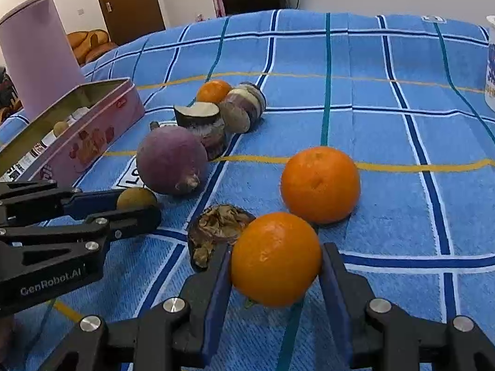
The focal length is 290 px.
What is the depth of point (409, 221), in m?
0.154
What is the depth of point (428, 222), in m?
0.151
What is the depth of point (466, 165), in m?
0.174
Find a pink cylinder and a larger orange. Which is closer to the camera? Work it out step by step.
Pink cylinder: pixel (44, 69), depth ≈ 33.6 cm
Larger orange: pixel (277, 254), depth ≈ 10.2 cm
Compare the depths: 10.2 < 33.6
Closer to the camera: larger orange
